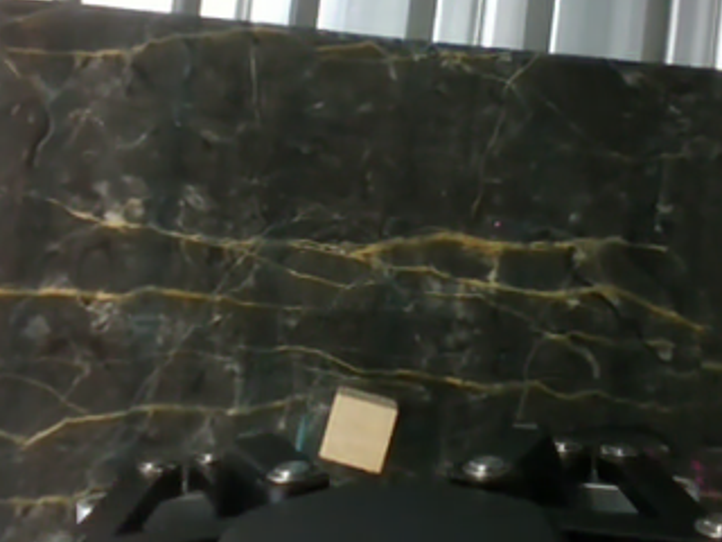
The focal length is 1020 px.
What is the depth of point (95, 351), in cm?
33.5
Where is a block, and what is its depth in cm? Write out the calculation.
Location: (355, 430)
Opposite edges: (350, 466), (368, 394)
Size in the image = √((368 - 350)² + (466 - 394)²) = 74 px
Physical size ≈ 2.3 cm
Depth = focal length · physical size / size in the image = 1020 · 2.3 / 74 = 31.7 cm
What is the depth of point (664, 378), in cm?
33.5
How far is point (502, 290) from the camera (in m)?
0.34
